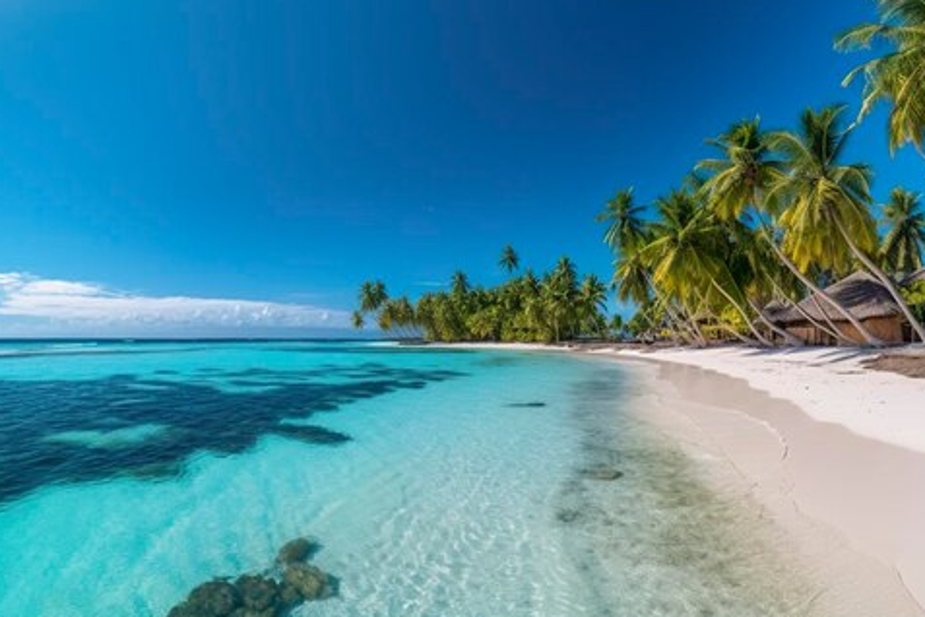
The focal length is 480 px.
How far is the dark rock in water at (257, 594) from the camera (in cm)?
385.8
